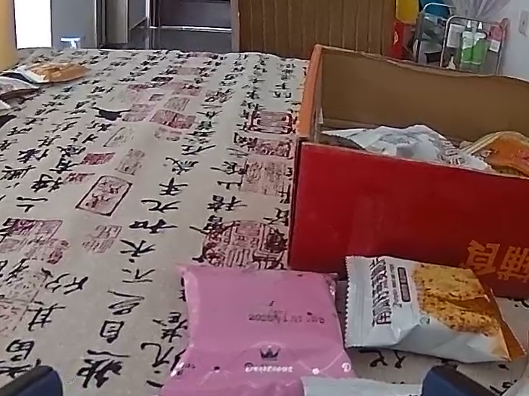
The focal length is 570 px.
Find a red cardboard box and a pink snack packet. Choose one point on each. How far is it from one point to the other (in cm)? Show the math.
Red cardboard box: at (528, 236), depth: about 24.6 cm
Pink snack packet: at (260, 328), depth: about 21.2 cm
Offset across the image: about 13.4 cm
Depth offset = 24.6 - 21.2 = 3.4 cm
Straight-line distance = sqrt(offset across the image^2 + depth offset^2) = sqrt(13.4^2 + 3.4^2) = 13.8 cm
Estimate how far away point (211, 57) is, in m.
0.67
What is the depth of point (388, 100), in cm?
44.3
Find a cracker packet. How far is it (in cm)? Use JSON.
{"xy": [419, 308], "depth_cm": 22.2}
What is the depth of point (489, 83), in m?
0.42
